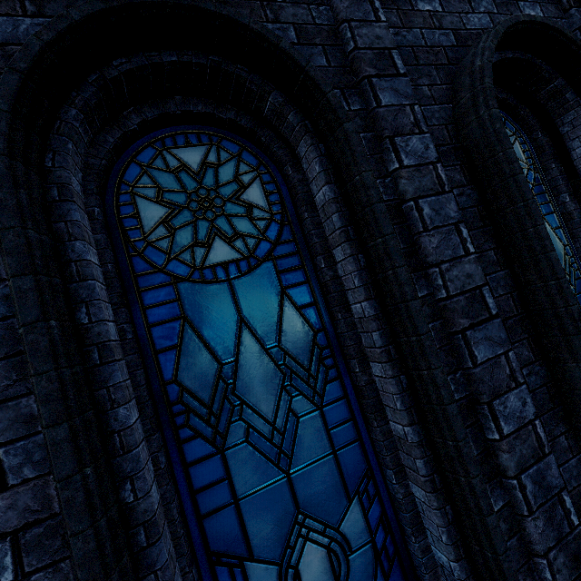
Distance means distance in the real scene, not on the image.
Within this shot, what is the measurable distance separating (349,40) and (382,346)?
7.37ft

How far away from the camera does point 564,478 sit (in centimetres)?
206

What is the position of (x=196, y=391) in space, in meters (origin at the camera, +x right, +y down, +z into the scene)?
(-0.60, 0.65, 1.87)

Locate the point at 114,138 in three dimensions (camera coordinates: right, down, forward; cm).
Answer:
(-115, -100, 190)

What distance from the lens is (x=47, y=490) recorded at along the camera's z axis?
1270 mm

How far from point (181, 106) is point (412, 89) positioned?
175 cm

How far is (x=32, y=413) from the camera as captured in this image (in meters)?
1.30

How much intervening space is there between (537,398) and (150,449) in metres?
2.66

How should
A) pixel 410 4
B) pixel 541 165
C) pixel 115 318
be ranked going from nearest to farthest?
pixel 115 318 → pixel 410 4 → pixel 541 165

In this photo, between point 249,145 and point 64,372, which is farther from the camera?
point 249,145

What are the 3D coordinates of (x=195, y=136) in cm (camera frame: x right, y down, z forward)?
(-71, -115, 218)

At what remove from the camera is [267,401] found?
1979mm

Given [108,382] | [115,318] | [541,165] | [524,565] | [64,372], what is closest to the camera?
[64,372]

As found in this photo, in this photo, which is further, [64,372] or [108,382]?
[108,382]

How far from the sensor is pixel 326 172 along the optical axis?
1895 mm

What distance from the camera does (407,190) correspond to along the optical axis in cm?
205

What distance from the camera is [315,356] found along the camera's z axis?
2131 millimetres

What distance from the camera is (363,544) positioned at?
78.3 inches

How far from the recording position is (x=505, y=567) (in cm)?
151

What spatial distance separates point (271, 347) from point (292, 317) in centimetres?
27

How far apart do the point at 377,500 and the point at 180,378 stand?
1.63 meters

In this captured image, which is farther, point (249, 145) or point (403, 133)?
point (249, 145)

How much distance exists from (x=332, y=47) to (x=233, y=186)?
128 cm
